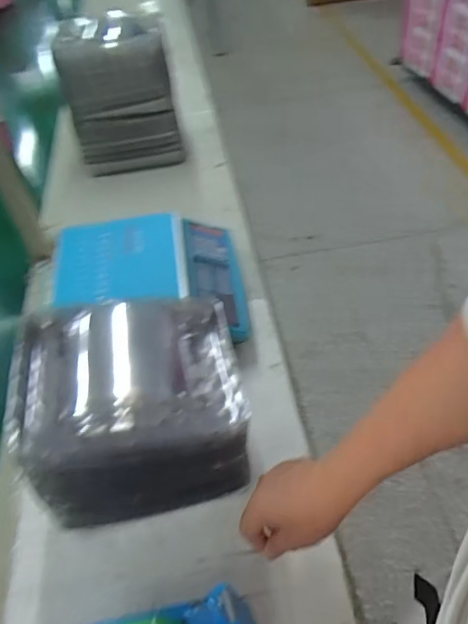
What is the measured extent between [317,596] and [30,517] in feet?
1.252

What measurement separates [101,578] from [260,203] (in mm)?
1741

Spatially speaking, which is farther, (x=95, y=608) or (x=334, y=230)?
(x=334, y=230)

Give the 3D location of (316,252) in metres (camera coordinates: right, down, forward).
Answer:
(0.336, -0.241, 2.019)

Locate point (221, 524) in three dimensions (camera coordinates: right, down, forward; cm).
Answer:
(-1.6, 27.3, 63.7)

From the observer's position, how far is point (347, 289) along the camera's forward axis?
188.5cm

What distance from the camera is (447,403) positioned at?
1.357 ft

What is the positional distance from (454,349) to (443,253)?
1685 mm

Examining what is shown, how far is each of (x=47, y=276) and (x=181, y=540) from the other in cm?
55.7

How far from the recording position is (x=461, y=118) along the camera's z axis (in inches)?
100.24

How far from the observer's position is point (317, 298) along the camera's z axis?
1.845 meters

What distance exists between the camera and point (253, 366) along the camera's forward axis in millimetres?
791

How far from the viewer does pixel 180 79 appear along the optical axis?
4.556ft

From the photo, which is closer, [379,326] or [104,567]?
[104,567]

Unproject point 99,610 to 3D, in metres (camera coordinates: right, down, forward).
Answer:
(-0.157, 0.348, 0.579)

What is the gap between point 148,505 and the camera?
59.1 centimetres

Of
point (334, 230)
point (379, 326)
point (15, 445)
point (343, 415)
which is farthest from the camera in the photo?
point (334, 230)

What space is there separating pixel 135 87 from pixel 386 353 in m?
1.128

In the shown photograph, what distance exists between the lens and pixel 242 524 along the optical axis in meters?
0.519

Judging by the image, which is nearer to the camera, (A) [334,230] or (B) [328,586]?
(B) [328,586]

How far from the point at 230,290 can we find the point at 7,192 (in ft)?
1.524

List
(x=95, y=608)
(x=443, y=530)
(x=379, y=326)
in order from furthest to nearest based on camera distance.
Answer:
(x=379, y=326) > (x=443, y=530) > (x=95, y=608)

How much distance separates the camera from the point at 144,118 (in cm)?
111.9
